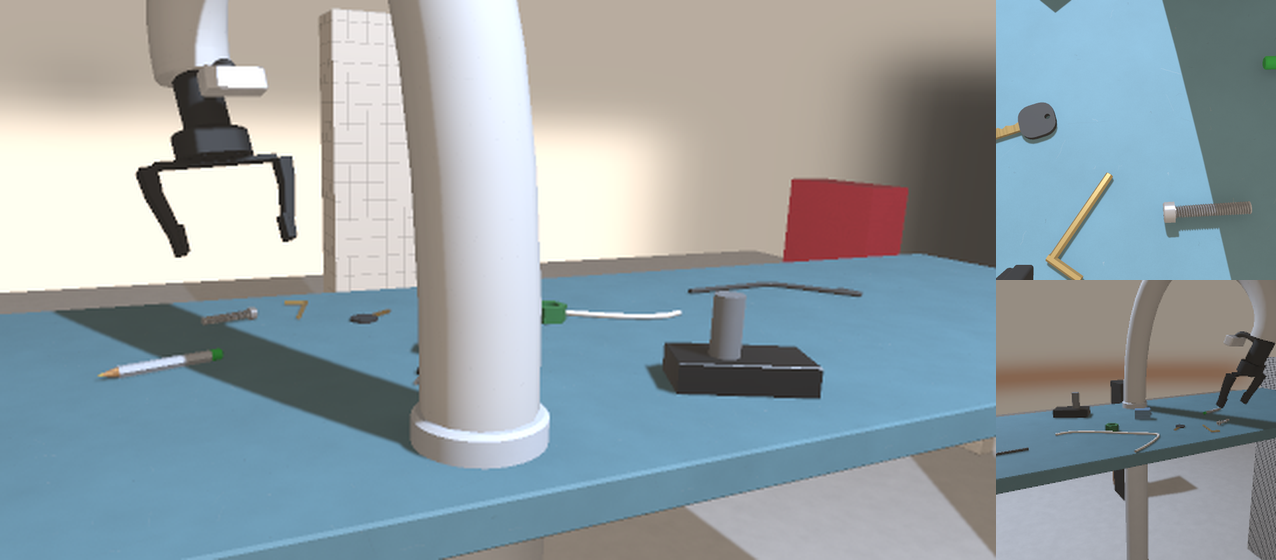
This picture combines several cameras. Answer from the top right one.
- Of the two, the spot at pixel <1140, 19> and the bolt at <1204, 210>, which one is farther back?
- the spot at pixel <1140, 19>
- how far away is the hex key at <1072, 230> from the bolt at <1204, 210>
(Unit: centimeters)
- 8.0 centimetres
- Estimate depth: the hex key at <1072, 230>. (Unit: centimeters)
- 21.1 centimetres
